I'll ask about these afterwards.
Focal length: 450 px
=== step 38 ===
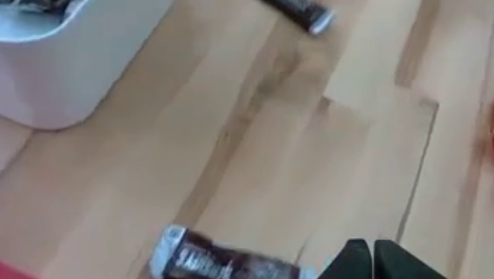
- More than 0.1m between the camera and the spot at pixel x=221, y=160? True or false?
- true
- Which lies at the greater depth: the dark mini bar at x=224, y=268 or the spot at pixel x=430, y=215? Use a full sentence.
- Of the pair the dark mini bar at x=224, y=268 and the spot at pixel x=430, y=215, the one farther out is the spot at pixel x=430, y=215.
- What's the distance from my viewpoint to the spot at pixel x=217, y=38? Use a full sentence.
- By my estimate, the spot at pixel x=217, y=38 is 0.356m from the camera.
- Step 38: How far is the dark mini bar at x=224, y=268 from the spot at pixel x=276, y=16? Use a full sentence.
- The vector from the dark mini bar at x=224, y=268 to the spot at pixel x=276, y=16 has a length of 0.218m.
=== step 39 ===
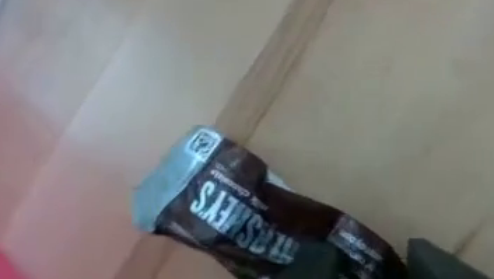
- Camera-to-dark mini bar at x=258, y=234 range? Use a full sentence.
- Looking through the camera, the dark mini bar at x=258, y=234 is about 0.107m away.
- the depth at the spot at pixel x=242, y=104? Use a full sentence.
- The camera is separated from the spot at pixel x=242, y=104 by 0.126m.
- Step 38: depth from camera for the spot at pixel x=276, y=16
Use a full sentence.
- The z-distance from the camera to the spot at pixel x=276, y=16 is 0.378m.
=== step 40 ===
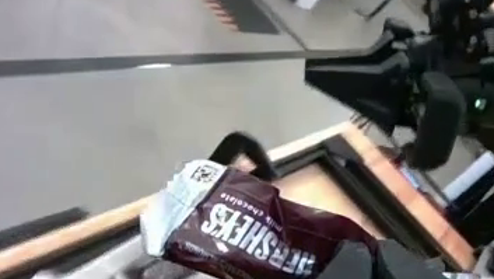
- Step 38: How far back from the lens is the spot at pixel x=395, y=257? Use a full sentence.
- Looking through the camera, the spot at pixel x=395, y=257 is about 0.088m away.
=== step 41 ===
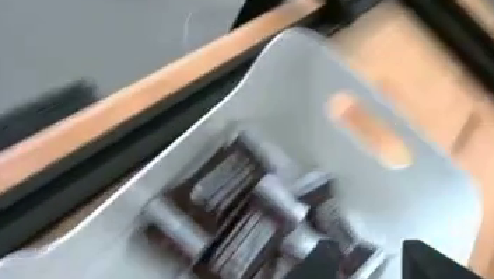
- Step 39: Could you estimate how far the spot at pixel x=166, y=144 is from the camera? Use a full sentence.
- The range from the camera to the spot at pixel x=166, y=144 is 0.135m.
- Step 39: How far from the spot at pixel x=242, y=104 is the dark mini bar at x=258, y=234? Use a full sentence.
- The segment joining the dark mini bar at x=258, y=234 and the spot at pixel x=242, y=104 has a length of 0.037m.
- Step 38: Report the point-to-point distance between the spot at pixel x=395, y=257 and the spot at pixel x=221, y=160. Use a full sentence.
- Between the spot at pixel x=395, y=257 and the spot at pixel x=221, y=160, the distance is 0.214m.
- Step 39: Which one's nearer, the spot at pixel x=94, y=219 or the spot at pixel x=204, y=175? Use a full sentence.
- In the depth comparison of the spot at pixel x=94, y=219 and the spot at pixel x=204, y=175, the closer one is the spot at pixel x=204, y=175.
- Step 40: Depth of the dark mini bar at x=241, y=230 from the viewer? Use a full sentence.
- In camera coordinates, the dark mini bar at x=241, y=230 has a depth of 0.112m.
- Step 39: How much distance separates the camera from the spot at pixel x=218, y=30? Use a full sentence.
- Looking through the camera, the spot at pixel x=218, y=30 is about 0.133m away.
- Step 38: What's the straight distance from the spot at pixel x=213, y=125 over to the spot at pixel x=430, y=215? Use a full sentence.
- The spot at pixel x=430, y=215 lies at a distance from the spot at pixel x=213, y=125 of about 0.157m.
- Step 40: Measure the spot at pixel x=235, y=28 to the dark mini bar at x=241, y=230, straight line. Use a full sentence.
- The spot at pixel x=235, y=28 and the dark mini bar at x=241, y=230 are 2.870m apart.
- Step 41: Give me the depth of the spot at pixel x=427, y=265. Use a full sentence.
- The scene depth at the spot at pixel x=427, y=265 is 0.082m.
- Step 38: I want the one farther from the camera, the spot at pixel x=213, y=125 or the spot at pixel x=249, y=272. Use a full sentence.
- Of the spot at pixel x=213, y=125 and the spot at pixel x=249, y=272, the more distant from the viewpoint is the spot at pixel x=213, y=125.
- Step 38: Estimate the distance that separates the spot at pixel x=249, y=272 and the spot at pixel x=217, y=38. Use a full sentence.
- The Euclidean distance from the spot at pixel x=249, y=272 to the spot at pixel x=217, y=38 measures 0.186m.
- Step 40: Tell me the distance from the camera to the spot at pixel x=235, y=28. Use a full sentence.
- Along the camera's viewing axis, the spot at pixel x=235, y=28 is 2.896m out.
